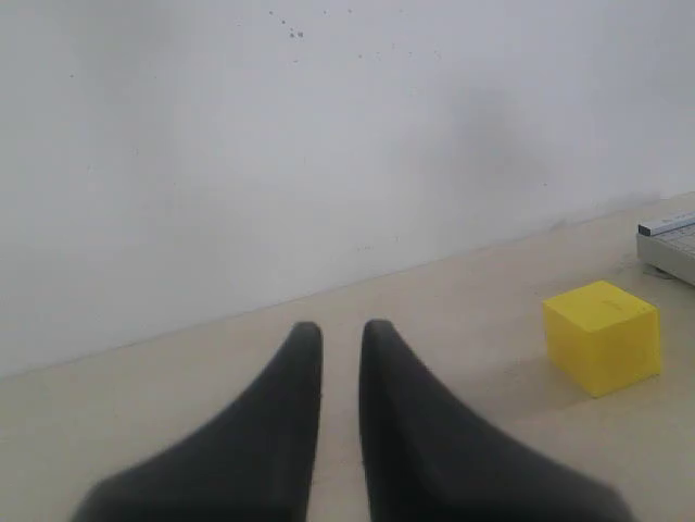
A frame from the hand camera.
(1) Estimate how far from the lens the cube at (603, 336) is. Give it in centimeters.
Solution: 40.4 cm
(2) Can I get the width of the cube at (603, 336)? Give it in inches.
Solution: 3.6 in
